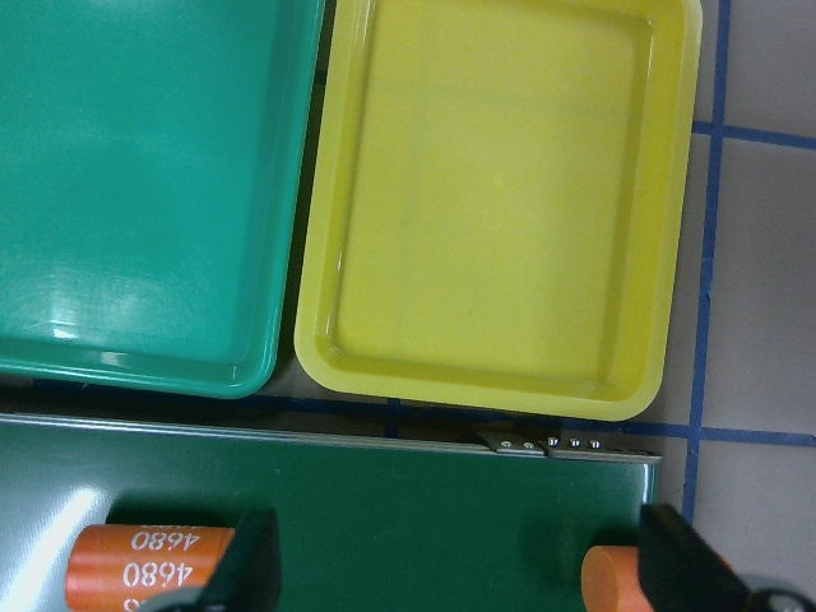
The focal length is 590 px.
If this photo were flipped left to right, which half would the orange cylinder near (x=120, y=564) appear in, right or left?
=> right
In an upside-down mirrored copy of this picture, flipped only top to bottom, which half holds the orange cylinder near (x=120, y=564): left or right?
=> left
